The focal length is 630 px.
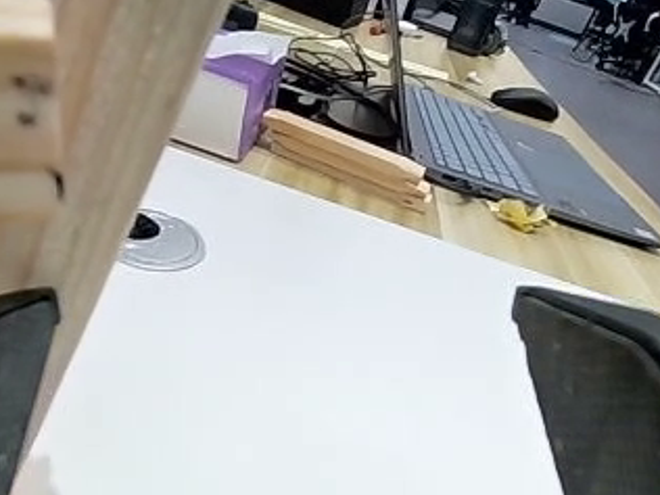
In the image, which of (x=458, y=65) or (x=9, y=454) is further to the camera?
(x=458, y=65)

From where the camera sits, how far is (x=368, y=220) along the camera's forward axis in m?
0.428

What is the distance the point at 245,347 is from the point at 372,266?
0.122 metres

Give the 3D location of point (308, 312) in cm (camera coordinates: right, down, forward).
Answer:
(-1.1, 3.2, 31.2)

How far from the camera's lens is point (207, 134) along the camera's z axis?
45.3cm

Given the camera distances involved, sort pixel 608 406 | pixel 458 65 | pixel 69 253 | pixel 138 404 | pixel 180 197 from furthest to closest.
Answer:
pixel 458 65 → pixel 180 197 → pixel 138 404 → pixel 69 253 → pixel 608 406

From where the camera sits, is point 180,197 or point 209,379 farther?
point 180,197

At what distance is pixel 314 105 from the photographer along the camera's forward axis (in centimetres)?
63.2

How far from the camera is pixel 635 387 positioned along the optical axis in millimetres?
71

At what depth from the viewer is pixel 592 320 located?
0.082 m

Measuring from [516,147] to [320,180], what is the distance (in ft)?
1.118

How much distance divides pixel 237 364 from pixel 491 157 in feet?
1.533

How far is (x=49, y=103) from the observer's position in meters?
0.072

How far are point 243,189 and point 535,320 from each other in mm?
325

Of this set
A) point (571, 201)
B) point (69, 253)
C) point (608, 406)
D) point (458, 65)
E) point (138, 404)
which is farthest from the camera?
point (458, 65)

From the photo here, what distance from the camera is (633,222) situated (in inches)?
24.40

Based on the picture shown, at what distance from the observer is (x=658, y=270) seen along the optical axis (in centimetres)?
55.2

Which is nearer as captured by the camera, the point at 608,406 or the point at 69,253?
the point at 608,406

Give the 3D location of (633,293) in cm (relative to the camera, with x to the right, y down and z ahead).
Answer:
(22.6, 3.5, 49.1)

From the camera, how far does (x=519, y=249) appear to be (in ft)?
1.629

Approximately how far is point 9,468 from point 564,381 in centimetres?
7.7

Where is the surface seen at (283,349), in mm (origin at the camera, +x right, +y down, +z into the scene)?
(-21, 46, 282)
